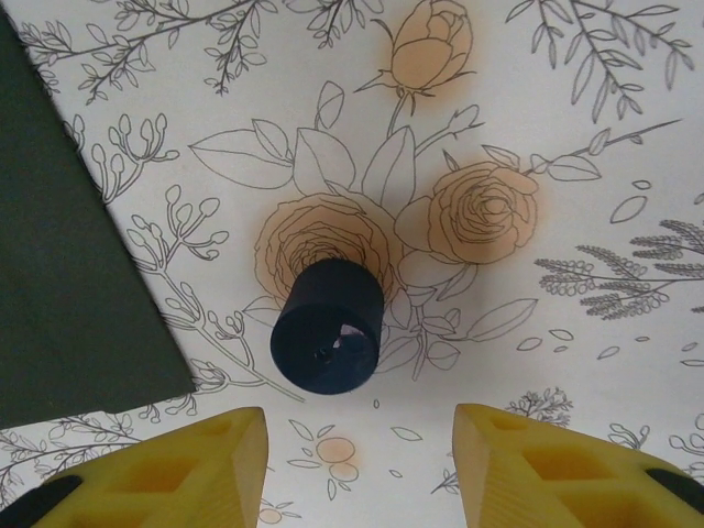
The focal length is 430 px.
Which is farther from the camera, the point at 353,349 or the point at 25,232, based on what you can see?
the point at 25,232

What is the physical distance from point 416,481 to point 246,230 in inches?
3.88

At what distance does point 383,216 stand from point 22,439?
0.152 m

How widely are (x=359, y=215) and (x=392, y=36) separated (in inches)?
1.60

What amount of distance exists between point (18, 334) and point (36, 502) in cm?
9.5

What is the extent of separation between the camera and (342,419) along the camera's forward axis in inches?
5.27

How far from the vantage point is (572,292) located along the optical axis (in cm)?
11.1

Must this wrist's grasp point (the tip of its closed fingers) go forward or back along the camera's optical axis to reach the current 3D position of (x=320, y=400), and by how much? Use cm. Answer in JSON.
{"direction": "forward", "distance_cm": 3.9}

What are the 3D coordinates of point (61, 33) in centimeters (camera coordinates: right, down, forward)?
(-6.7, -5.3, 9.7)

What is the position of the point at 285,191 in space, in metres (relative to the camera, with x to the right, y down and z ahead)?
(-0.017, -0.018, 0.107)

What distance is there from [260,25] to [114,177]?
0.175 ft

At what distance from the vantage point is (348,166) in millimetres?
103

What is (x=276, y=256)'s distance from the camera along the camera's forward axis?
0.114 m

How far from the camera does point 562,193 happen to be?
101 mm

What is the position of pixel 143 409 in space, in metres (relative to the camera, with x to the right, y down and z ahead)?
(-0.070, 0.048, 0.140)

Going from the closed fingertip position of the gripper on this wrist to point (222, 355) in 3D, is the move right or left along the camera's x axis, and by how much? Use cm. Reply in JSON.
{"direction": "left", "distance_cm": 4.1}

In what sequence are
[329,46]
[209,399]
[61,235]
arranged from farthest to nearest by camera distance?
[209,399]
[61,235]
[329,46]

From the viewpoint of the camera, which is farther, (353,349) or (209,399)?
(209,399)

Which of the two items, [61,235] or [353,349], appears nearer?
[353,349]

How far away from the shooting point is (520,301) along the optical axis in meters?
0.113

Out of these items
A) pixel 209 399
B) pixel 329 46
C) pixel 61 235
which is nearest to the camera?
pixel 329 46

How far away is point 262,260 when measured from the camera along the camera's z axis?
115 millimetres

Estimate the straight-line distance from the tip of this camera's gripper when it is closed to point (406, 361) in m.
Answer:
0.034

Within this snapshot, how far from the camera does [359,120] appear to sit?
0.099 m

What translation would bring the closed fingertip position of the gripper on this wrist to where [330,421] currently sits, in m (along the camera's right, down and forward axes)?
(-0.009, 0.014, 0.041)

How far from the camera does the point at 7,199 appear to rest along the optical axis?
11.3 cm
